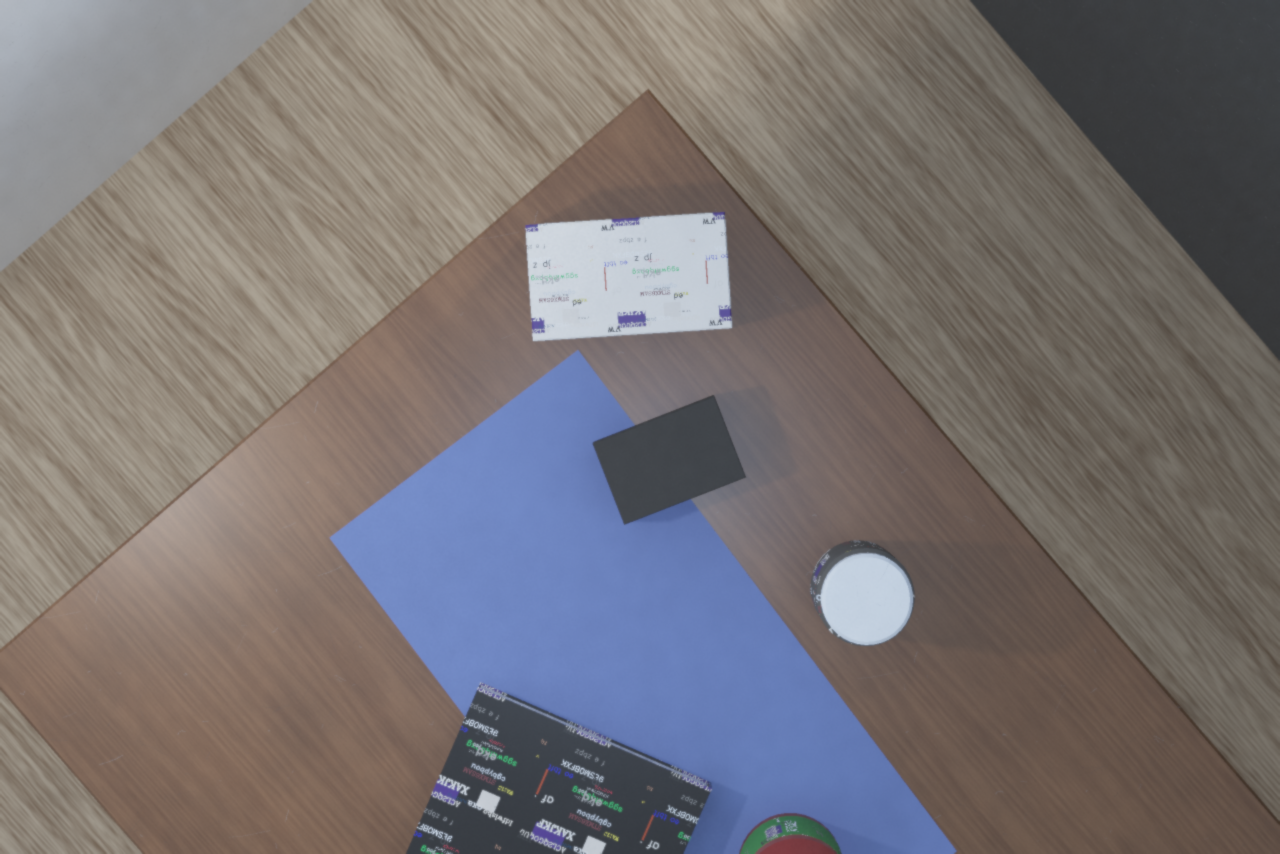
how far is it the jar at (862, 593) to the box at (628, 276)
Use meters. Tell me briefly.
Best guess: 0.24 meters.
distance from camera to the box at (628, 276), in meters? Tell me briefly.
Depth: 2.20 meters.
Would you say the jar at (862, 593) lies more than 4.5 meters from where the camera is?
No
For this image, determine the depth of the surface at (531, 306). Use meters. Answer in a sentence.
It's 2.20 meters away.
Pick the farther one: the surface at (466, 223) or the surface at (592, 827). Answer in a sentence.
The surface at (466, 223) is further away.
Checking: how far is the surface at (710, 223) from my camera right now, in meters? Tell me briefly.
Close to 2.20 meters.
